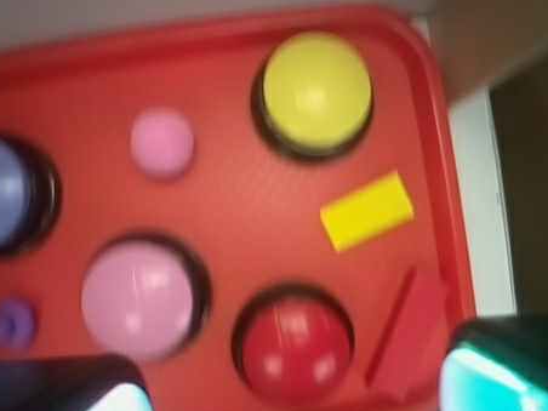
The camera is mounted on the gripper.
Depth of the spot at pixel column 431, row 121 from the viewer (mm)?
Depth: 274 mm.
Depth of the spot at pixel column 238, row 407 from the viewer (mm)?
Depth: 272 mm.
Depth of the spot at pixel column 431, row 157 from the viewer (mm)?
Depth: 276 mm.
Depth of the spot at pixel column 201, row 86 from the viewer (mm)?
Depth: 282 mm.
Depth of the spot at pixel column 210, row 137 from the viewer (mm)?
Depth: 280 mm.
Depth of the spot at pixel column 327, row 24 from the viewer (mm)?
Depth: 271 mm.
